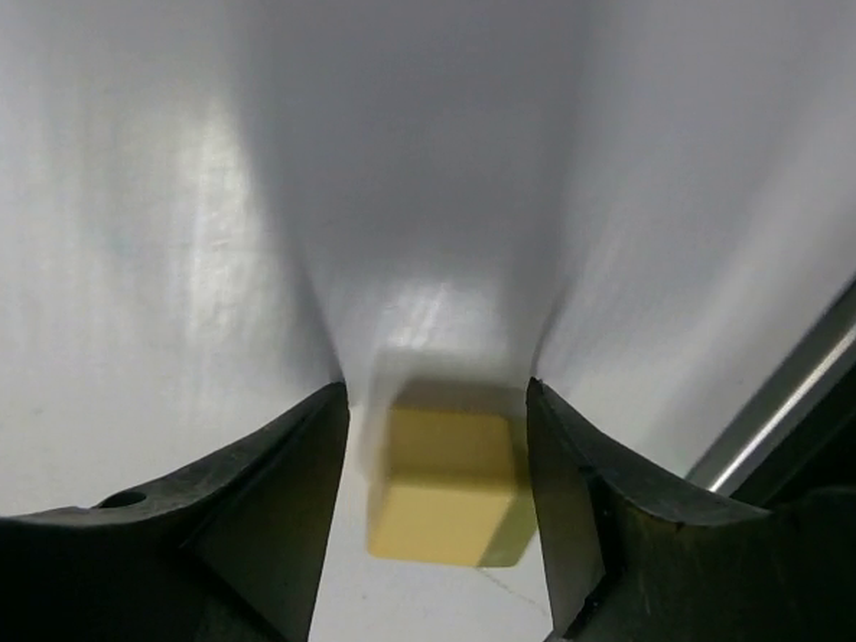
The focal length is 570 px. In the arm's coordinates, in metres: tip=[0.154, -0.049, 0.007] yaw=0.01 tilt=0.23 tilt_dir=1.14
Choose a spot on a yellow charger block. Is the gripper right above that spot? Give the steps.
Yellow charger block: at (451, 502)
Where the gripper would land: (434, 389)
Offset right in the picture ≈ 0.003 m
Offset up in the picture ≈ -0.012 m
Picture right, in the arm's axes = (cos(yaw), sin(yaw)) = (cos(0.01), sin(0.01)) = (1.000, 0.010)
Picture up, in the arm's axes = (-sin(yaw), cos(yaw)) = (-0.010, 1.000)
Move = offset right · picture right + offset up · picture up = 0.003 · (1.000, 0.010) + (-0.012) · (-0.010, 1.000) = (0.003, -0.012) m
Goal = tip + move = (0.154, -0.049) + (0.003, -0.012) = (0.157, -0.061) m
Distance to move = √(0.003² + (-0.012)²) = 0.012 m
Lined up (within 0.02 m)? 0.012 < 0.02, so yes
